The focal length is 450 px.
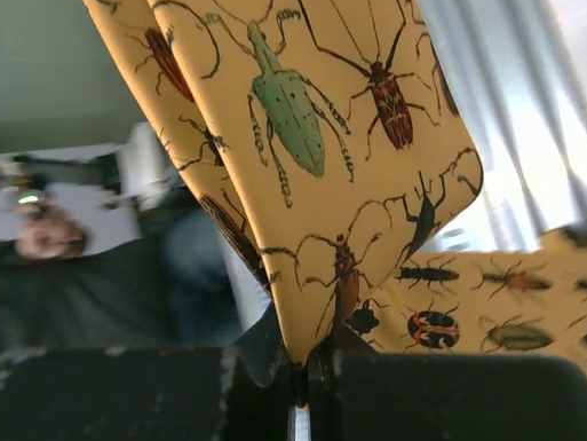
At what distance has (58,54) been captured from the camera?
172.0cm

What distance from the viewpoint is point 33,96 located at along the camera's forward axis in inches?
73.50

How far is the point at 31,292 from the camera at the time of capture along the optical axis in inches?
35.52

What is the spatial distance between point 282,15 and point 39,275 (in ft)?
3.25

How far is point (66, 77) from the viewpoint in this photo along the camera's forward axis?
6.014 ft

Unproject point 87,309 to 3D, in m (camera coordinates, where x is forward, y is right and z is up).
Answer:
(0.916, -0.424, -0.185)

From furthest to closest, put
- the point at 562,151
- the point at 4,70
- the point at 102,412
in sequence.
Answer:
the point at 4,70
the point at 562,151
the point at 102,412

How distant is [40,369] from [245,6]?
0.273ft

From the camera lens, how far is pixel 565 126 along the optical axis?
9.90 inches

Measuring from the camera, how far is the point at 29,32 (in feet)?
5.23

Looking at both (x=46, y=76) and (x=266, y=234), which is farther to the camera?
(x=46, y=76)

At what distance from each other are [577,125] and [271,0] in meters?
0.22

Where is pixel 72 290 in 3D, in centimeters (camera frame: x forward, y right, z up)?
(92.4, -45.9, -14.6)

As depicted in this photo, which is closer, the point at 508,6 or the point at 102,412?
the point at 102,412

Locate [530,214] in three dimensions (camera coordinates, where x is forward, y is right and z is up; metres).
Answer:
(0.283, 0.155, 0.003)

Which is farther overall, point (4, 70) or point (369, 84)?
point (4, 70)

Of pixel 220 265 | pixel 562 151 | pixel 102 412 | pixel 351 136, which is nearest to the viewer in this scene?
pixel 102 412

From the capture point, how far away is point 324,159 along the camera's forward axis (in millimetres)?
99

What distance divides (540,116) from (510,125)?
0.81 inches

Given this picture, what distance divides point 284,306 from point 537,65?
251 millimetres

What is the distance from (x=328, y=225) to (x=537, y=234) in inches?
9.49

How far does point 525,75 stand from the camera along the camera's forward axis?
26.4 centimetres

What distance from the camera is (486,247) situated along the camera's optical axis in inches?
12.56
